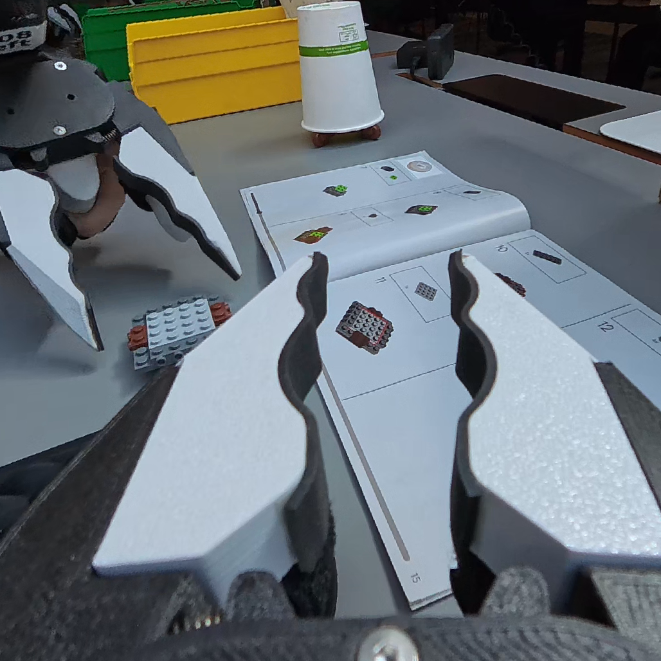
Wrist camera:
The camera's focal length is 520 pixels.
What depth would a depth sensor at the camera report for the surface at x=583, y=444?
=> About 3 inches
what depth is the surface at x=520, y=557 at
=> About 3 inches
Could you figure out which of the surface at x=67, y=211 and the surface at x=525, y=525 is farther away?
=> The surface at x=67, y=211
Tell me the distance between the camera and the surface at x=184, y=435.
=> About 3 inches
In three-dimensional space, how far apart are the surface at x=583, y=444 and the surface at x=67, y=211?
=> About 13 inches
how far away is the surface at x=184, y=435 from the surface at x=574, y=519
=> About 2 inches
